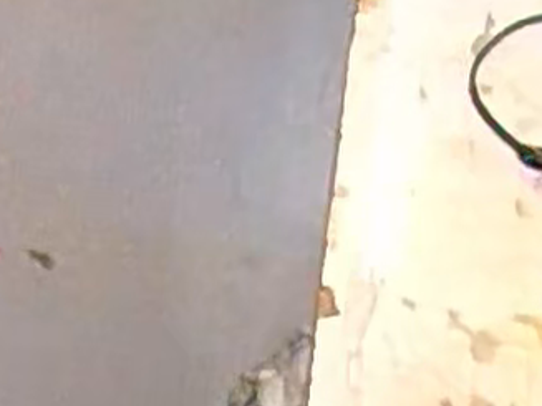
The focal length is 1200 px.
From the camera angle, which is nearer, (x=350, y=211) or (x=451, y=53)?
(x=350, y=211)

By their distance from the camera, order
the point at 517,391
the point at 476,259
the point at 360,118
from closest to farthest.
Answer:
the point at 517,391 < the point at 476,259 < the point at 360,118

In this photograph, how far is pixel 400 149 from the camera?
1.744ft

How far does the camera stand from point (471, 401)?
1.430 feet

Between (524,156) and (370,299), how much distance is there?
119mm

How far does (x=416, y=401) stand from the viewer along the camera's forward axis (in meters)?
0.435

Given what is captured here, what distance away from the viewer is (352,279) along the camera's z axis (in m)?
0.476

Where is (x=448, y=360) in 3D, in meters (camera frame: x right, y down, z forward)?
(0.066, 0.059, 0.449)

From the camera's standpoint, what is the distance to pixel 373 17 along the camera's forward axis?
58.8cm

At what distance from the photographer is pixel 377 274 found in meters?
0.480

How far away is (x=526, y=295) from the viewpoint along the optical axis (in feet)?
1.562

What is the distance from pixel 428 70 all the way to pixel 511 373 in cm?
18.1

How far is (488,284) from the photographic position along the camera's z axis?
1.567 ft

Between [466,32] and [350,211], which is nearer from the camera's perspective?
[350,211]

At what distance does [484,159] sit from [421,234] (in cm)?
6.1

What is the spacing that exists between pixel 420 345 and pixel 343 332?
2.9 centimetres

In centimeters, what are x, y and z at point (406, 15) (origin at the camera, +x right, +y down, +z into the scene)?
(6.7, -9.2, 59.0)

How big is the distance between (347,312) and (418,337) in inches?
1.14

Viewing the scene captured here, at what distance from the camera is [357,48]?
574 mm

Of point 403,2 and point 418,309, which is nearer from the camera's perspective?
point 418,309

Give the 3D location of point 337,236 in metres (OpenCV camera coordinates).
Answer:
(0.027, 0.014, 0.492)

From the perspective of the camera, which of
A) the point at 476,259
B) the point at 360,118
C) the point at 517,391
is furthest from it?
the point at 360,118

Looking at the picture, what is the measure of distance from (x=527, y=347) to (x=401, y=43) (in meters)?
0.183
